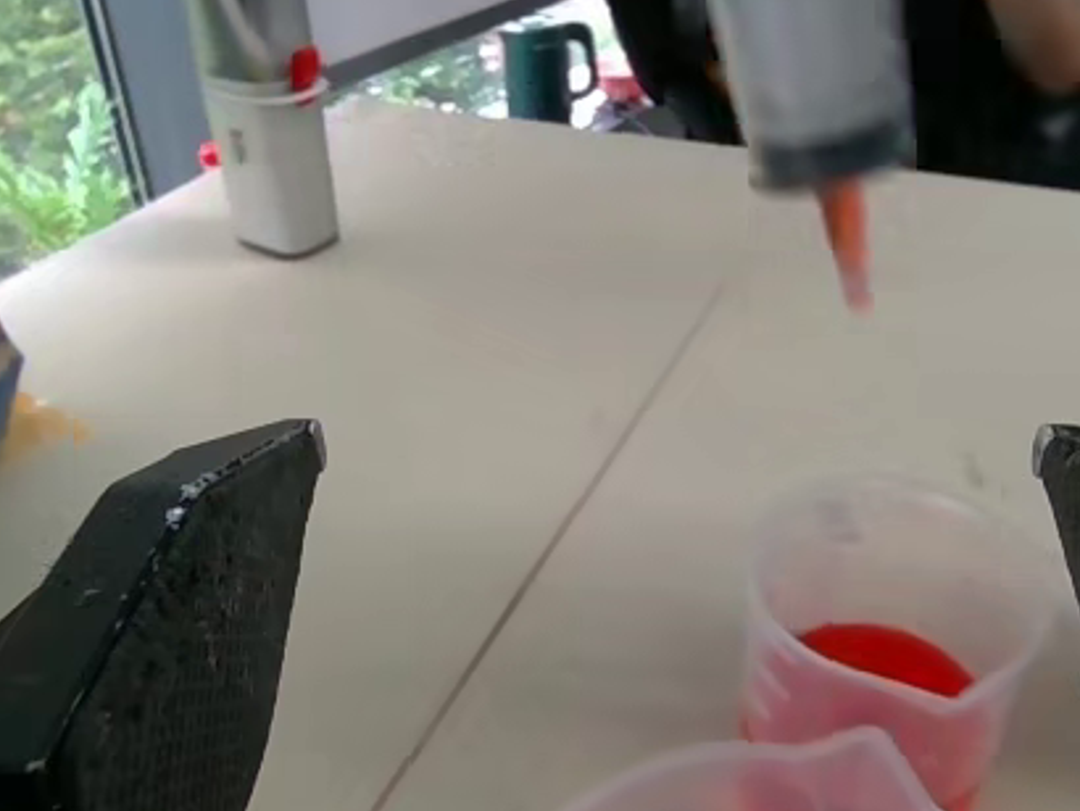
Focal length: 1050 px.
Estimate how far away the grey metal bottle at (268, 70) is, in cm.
54.3
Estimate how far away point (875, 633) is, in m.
0.293
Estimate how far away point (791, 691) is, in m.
0.269
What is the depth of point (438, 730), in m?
0.316
